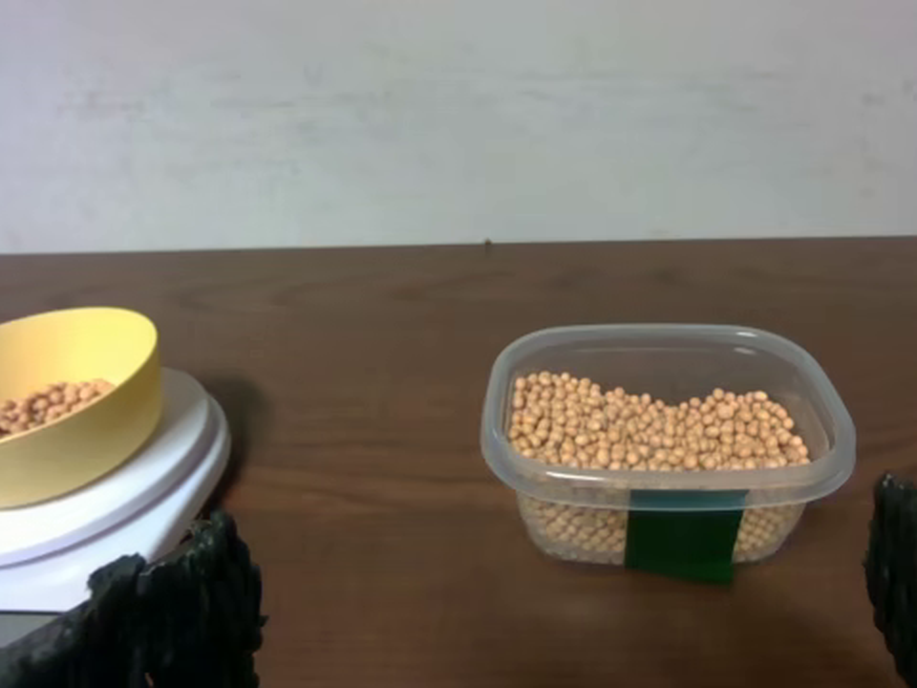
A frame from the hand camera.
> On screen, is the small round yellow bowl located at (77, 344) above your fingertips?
Yes.
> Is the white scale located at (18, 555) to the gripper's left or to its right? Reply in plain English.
Relative to my fingers, the white scale located at (18, 555) is on my left.
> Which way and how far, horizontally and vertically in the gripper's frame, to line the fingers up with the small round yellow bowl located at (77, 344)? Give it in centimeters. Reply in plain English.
The alignment correction needed for the small round yellow bowl located at (77, 344) in the gripper frame is 25.8 centimeters to the left and 7.2 centimeters down.
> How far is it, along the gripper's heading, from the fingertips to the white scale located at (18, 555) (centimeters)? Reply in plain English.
Along the gripper's pointing direction, the white scale located at (18, 555) lies ahead of the fingertips by 13.3 centimeters.
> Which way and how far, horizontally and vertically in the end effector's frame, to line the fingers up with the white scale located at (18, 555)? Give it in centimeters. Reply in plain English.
The sideways and vertical offset from the gripper's axis to the white scale located at (18, 555) is 23.1 centimeters to the left and 12.7 centimeters down.
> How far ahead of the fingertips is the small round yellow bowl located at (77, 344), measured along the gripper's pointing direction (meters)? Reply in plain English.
The forward distance from the fingertips along the approach axis to the small round yellow bowl located at (77, 344) is 0.235 meters.
